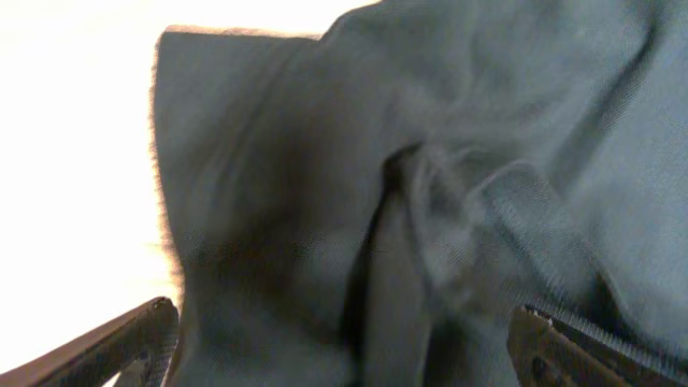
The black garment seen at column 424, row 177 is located 7.5 cm from the end effector's fingertips.
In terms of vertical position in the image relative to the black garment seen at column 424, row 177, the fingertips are further down.
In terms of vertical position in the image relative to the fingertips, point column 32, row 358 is further down.
